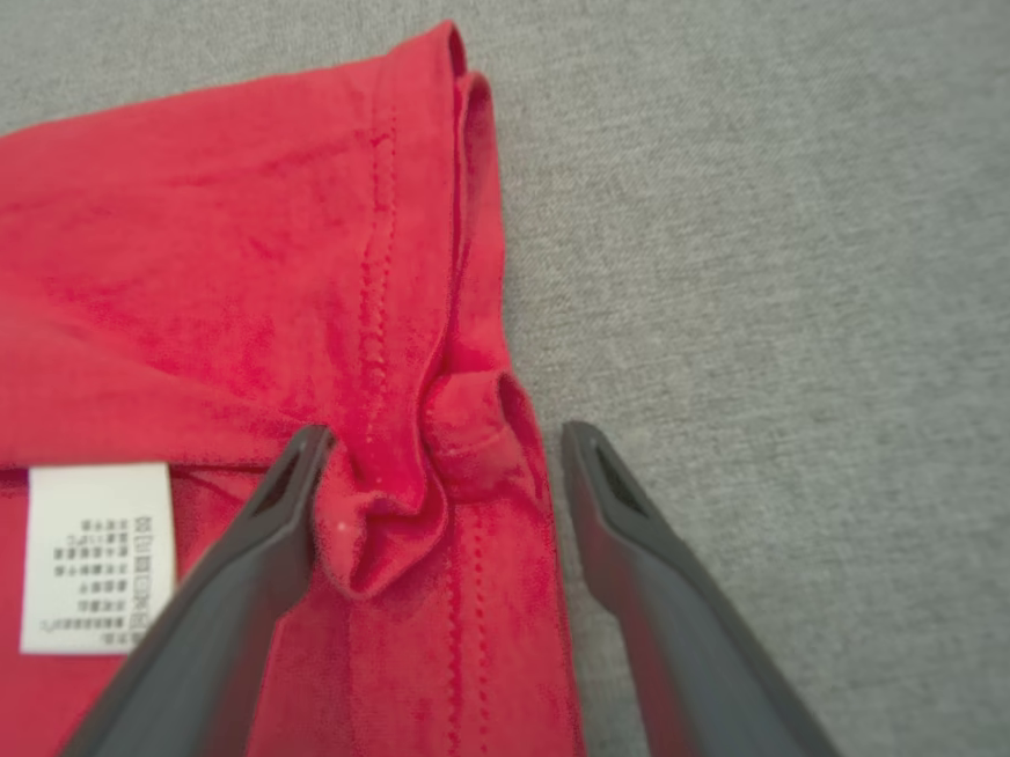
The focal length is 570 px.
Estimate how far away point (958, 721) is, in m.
0.079
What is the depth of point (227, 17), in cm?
16.9
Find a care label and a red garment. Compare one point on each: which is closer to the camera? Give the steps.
Care label: at (102, 545), depth ≈ 10.9 cm
Red garment: at (174, 277), depth ≈ 13.1 cm
Depths: 10.9 < 13.1
Answer: care label
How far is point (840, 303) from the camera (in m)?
0.101
